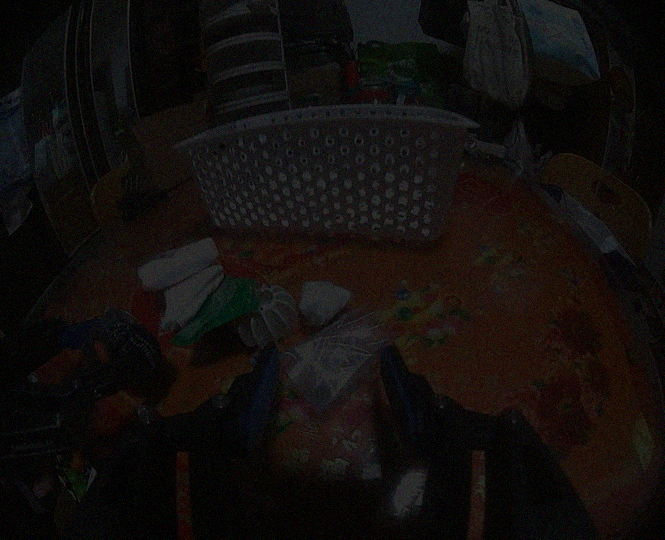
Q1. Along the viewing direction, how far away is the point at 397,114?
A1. Looks like 29.9 cm.

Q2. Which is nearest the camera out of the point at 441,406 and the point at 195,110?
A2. The nearer one is the point at 441,406.

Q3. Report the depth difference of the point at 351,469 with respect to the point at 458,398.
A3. Roughly -2.1 cm.

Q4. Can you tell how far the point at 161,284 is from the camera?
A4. Roughly 18.7 cm from the viewpoint.

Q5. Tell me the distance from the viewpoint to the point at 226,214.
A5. Depth: 26.5 cm.

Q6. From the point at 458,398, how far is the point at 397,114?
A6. About 35.8 cm, straight-line.

